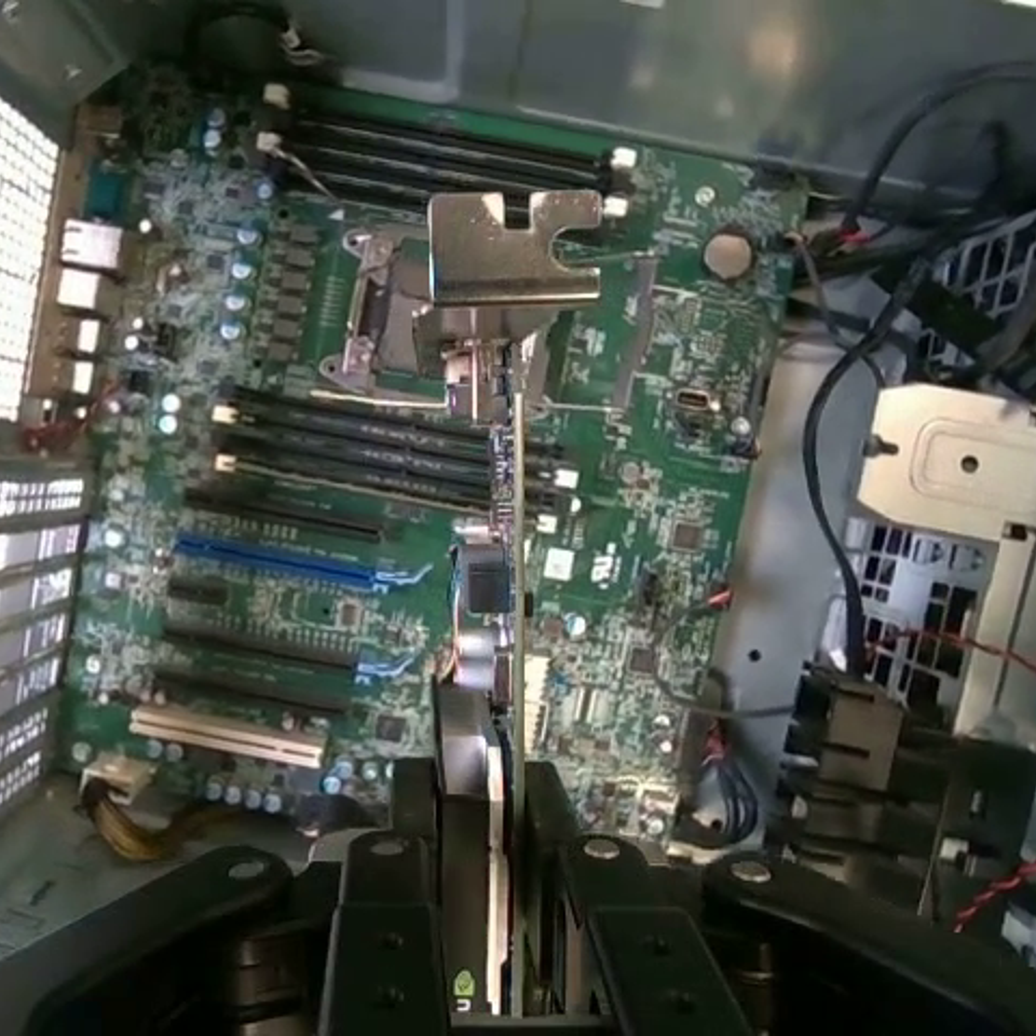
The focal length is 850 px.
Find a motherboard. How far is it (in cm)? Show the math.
Position in the image: (290, 475)
Edges: (90, 410), (735, 533)
Size in pixels = √((735 - 90)² + (533 - 410)²) = 657 px
Real size ≈ 28.9 cm
Distance from the camera = focal length · real size / size in pixels = 850 · 28.9 / 657 = 37.4 cm
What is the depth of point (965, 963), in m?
0.082
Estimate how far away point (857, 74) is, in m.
0.279
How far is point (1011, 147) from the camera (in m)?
0.304
